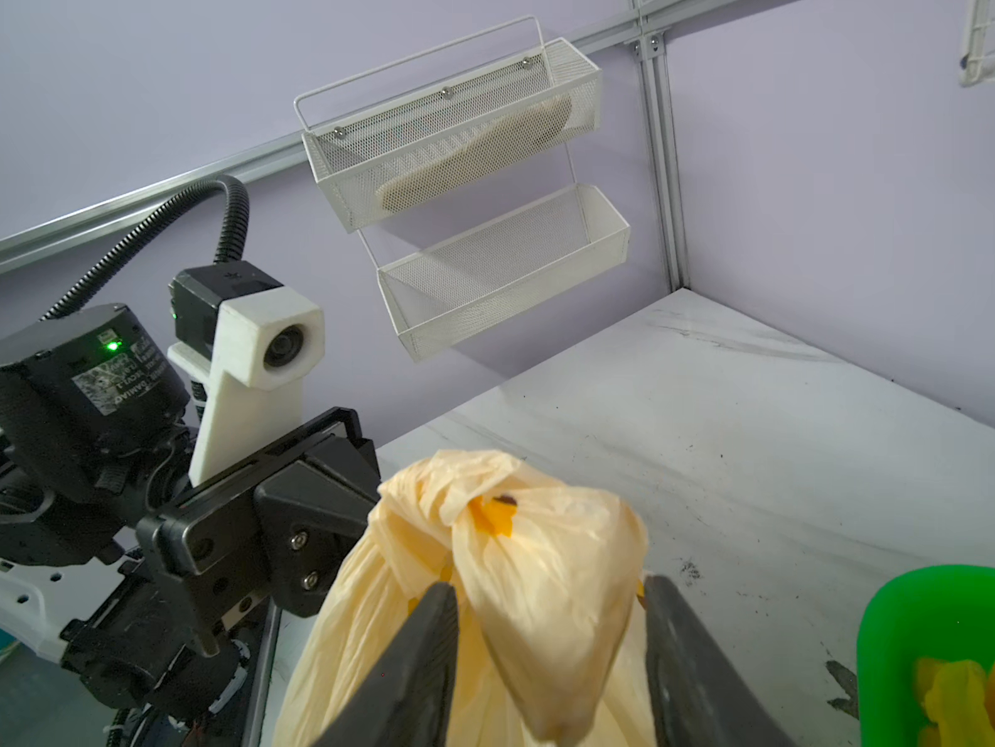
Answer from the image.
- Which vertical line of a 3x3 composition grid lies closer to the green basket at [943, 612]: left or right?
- Right
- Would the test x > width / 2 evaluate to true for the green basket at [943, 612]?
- Yes
